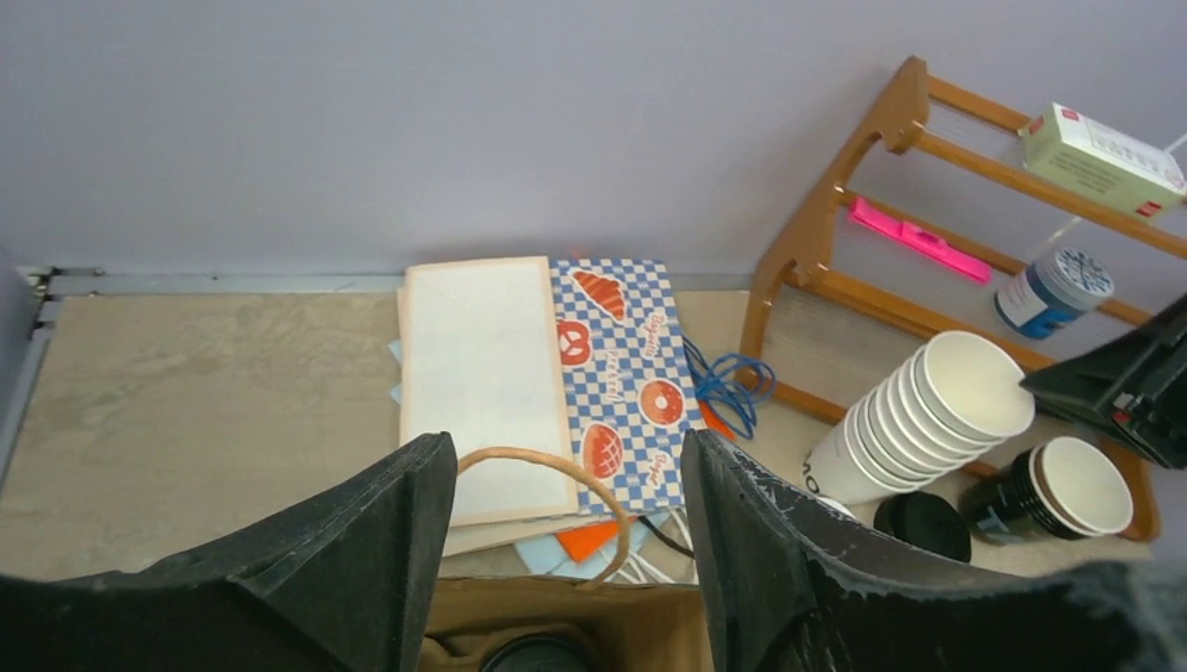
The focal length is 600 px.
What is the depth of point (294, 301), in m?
0.594
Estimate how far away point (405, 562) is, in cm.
10.9
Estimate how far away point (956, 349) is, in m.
0.458
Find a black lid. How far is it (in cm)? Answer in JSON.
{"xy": [917, 517], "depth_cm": 58.9}
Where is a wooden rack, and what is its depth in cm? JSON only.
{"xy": [797, 258], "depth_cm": 60.7}
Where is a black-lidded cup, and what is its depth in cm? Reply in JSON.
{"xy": [1057, 496], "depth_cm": 52.6}
